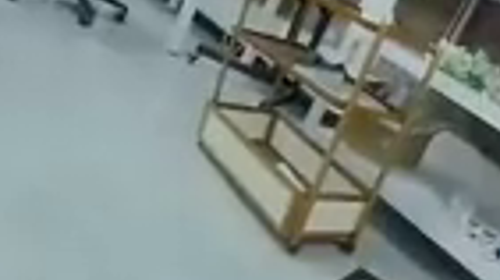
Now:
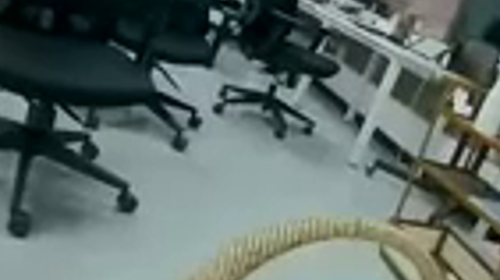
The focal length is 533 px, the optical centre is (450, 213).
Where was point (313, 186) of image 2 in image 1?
[126, 80]
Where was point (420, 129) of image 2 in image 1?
[252, 13]
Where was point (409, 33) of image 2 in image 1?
out of view
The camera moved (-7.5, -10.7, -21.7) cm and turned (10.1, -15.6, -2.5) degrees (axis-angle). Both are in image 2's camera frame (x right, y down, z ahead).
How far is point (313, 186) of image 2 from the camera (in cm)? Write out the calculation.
In image 1: (126, 80)
Lens distortion: too large to triangulate
Depth by eye ~ 253.6 cm
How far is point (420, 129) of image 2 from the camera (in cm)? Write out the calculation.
In image 1: (252, 13)
Lens distortion: too large to triangulate
Depth by eye ~ 367.5 cm
